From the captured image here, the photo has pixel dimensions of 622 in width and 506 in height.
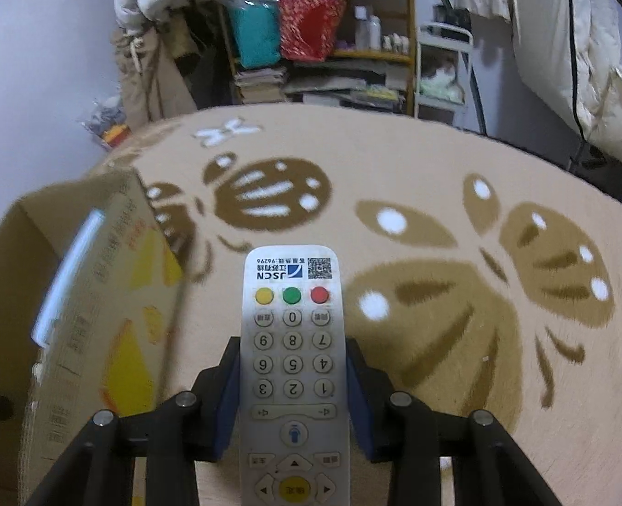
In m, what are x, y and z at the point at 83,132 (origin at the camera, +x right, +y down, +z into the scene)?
(-0.966, -0.549, 0.852)

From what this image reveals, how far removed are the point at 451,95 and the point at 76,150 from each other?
1494mm

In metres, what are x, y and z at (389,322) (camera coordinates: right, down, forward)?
(0.054, 0.046, 0.184)

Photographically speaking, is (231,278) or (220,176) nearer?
(231,278)

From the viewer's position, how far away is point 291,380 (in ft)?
0.301

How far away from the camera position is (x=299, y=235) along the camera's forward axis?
23.6 centimetres

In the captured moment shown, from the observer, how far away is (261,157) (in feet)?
1.034

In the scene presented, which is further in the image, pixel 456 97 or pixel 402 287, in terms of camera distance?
pixel 456 97

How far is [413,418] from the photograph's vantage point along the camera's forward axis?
0.065m

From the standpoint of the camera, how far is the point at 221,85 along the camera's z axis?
1.036m

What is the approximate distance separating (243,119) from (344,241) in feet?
1.004

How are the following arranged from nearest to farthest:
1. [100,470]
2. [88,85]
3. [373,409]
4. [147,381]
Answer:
[100,470]
[373,409]
[147,381]
[88,85]

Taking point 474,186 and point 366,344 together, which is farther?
point 474,186

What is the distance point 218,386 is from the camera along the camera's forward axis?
7.7 centimetres

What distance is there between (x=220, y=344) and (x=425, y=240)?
0.595ft

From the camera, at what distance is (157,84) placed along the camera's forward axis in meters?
0.869

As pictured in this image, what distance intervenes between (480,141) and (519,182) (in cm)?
10.6

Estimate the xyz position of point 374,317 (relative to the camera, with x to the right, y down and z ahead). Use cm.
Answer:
(4.4, 4.3, 18.7)

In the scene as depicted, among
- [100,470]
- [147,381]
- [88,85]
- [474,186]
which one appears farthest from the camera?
[88,85]

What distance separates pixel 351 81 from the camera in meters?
0.943

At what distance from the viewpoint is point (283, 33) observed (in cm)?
73.7

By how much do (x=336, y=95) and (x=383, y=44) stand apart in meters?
0.287

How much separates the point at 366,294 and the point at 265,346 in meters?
0.116
